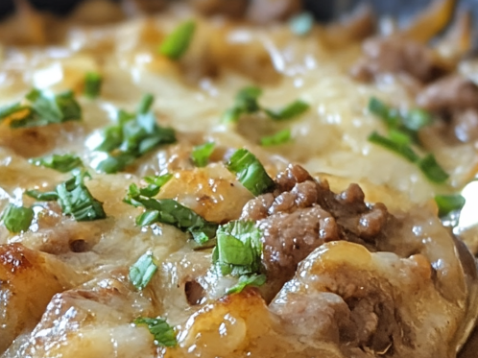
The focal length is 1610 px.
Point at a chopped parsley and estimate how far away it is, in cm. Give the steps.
Pixel: (168, 211)
Opposite edges: (129, 190), (213, 236)
Apparent size = sqrt((213 - 129)^2 + (236 - 190)^2) = 96 px
Real size: about 2.0 cm
Distance = focal length * real size / apparent size = 1610 * 2.0 / 96 = 33.5 cm
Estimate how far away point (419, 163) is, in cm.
37.3
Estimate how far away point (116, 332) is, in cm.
30.2
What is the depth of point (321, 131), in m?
0.39
